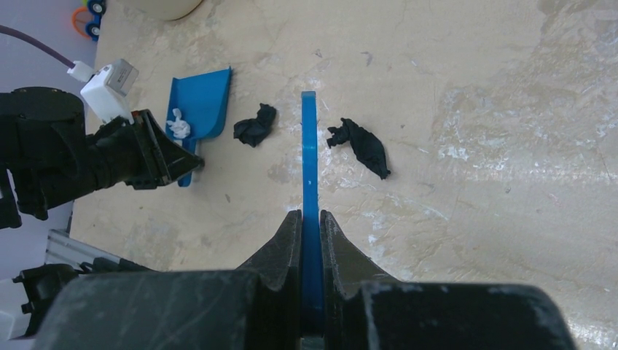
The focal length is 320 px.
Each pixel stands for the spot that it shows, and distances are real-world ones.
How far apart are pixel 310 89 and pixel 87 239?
0.558 m

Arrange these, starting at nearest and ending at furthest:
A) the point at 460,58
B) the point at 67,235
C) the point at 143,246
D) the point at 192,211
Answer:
the point at 460,58, the point at 192,211, the point at 143,246, the point at 67,235

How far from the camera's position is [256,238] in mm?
433

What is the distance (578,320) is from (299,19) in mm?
448

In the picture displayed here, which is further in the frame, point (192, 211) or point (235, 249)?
point (192, 211)

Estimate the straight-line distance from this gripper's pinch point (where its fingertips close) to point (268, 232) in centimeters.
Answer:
28.6

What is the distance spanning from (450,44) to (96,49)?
77.5 cm

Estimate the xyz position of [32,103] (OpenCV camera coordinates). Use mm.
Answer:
(-252, -67, 278)

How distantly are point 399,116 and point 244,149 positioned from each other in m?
0.222

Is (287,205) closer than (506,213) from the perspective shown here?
No

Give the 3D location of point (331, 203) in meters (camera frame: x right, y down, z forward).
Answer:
(0.021, 0.029, 0.384)

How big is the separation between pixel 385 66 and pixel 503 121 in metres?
0.140

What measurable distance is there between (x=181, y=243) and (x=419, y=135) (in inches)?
15.49

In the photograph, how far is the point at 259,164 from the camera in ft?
1.445

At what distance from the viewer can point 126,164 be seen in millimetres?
376

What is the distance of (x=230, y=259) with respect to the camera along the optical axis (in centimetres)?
45.2

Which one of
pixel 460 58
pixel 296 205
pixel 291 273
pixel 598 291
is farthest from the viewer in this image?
pixel 296 205

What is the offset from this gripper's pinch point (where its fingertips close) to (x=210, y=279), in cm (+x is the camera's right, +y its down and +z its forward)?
(-0.9, -1.5, -11.4)

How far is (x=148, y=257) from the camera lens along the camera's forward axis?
1.764 ft

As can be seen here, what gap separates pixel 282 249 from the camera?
0.323ft

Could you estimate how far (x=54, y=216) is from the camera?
2.281 ft

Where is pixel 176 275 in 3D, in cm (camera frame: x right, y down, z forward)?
(-1.6, 1.1, 3.6)

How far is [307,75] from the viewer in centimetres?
41.5

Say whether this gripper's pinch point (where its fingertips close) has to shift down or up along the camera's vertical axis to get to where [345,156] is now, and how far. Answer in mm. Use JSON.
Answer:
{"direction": "up", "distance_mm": 54}

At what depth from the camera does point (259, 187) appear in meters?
0.437

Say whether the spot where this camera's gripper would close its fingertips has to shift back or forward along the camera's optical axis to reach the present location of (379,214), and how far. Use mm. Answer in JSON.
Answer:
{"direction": "forward", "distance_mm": 207}

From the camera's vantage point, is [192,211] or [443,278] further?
[192,211]
